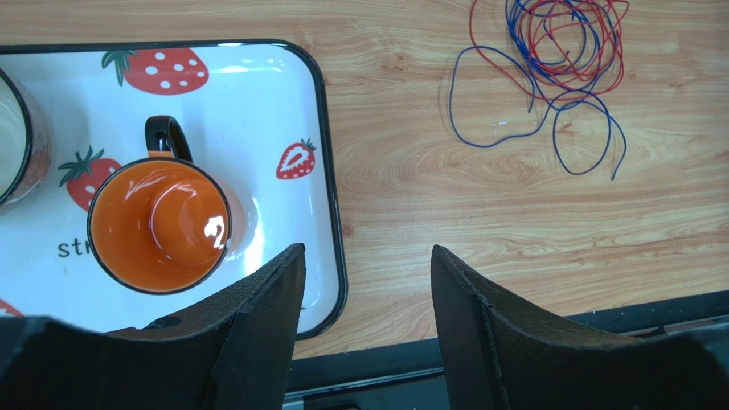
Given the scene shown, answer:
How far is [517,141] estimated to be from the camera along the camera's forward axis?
0.39 metres

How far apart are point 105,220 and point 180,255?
0.08 m

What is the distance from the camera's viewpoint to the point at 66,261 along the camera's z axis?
0.30 meters

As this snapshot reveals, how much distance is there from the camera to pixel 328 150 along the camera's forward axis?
0.33 metres

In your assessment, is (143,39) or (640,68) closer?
(143,39)

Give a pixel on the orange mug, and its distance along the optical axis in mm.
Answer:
(163, 224), 308 mm

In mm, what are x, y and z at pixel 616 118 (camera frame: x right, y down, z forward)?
(278, -102, 413)

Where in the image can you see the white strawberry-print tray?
(257,77)

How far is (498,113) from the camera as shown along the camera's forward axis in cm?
38.4

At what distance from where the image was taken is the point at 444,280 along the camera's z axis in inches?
4.72

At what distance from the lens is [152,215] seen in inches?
11.98

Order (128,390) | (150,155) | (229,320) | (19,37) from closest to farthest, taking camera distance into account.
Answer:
(128,390), (229,320), (150,155), (19,37)

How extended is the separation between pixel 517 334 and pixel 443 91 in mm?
342

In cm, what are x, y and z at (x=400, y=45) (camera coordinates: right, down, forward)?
(3.1, -16.1, 36.4)

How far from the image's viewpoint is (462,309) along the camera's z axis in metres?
0.10

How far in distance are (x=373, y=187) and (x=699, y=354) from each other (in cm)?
32.7

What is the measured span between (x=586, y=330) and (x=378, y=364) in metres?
0.32

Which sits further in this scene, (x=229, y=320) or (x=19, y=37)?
(x=19, y=37)

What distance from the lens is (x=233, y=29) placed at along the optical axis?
33.3 centimetres
